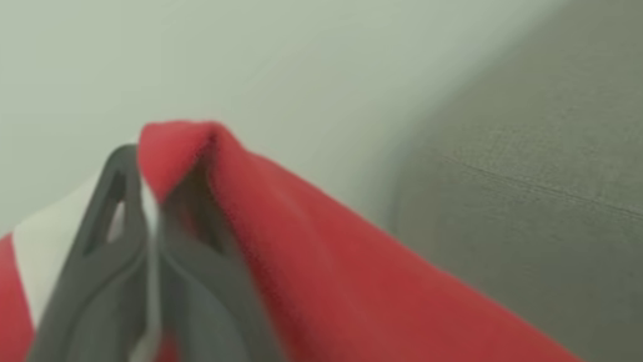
what depth is the spot at pixel (367, 166) at

720 millimetres

what depth is the spot at pixel (38, 152) at

428 millimetres

what depth is the spot at pixel (326, 28) at

606 millimetres

what depth is the spot at pixel (0, 152) at

406 millimetres

what depth is the spot at pixel (522, 28) at

843 millimetres

what depth is the spot at pixel (639, 162) at

534 millimetres

Need depth of the spot at pixel (601, 214) from the camera.

536 millimetres

If I drew a straight line from the spot at pixel (522, 28) to the spot at pixel (367, 166), how long would it be?

301 millimetres

